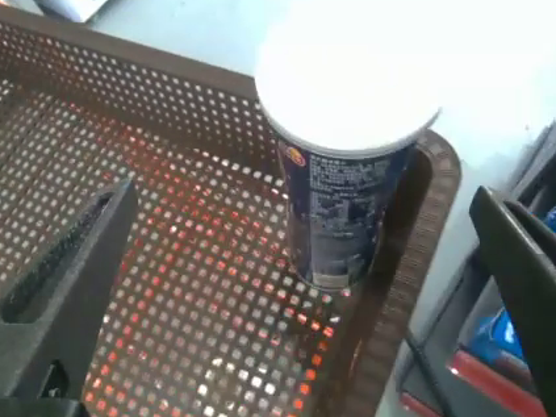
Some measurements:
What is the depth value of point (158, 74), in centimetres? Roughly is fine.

approximately 36 centimetres

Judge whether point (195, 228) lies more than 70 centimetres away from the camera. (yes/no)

no

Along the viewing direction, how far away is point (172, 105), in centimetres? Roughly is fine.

approximately 38 centimetres

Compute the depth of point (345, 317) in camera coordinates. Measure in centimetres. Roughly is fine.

approximately 32 centimetres

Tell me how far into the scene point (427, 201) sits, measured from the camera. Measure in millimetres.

approximately 266 millimetres

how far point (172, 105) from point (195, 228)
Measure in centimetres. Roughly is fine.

approximately 11 centimetres

